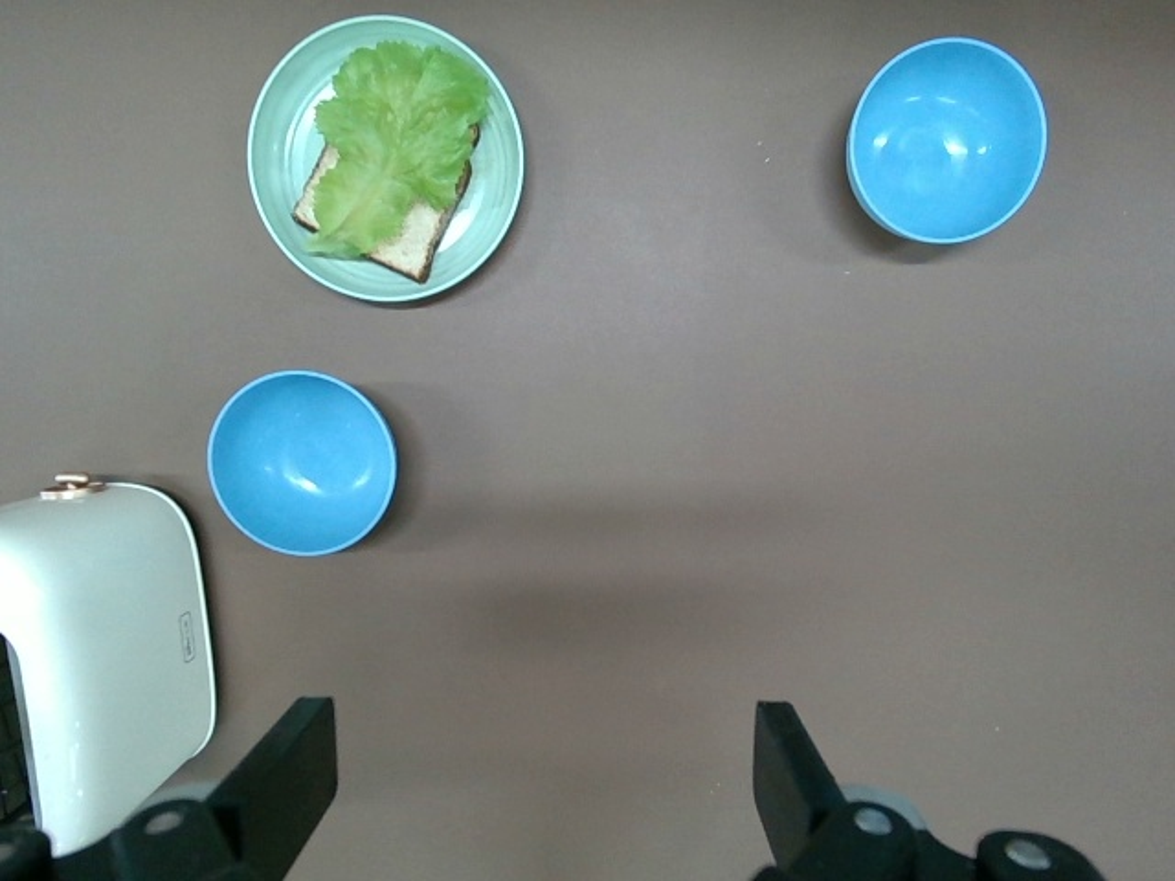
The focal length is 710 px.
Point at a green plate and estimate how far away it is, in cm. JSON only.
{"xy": [283, 136], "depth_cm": 51.6}
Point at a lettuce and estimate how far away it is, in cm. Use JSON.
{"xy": [401, 111], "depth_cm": 50.3}
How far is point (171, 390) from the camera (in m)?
0.552
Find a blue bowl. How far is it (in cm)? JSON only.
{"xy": [948, 133], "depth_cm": 51.8}
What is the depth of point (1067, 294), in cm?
54.3
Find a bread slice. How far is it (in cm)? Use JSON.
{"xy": [410, 252], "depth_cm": 51.9}
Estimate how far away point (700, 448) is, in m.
0.558
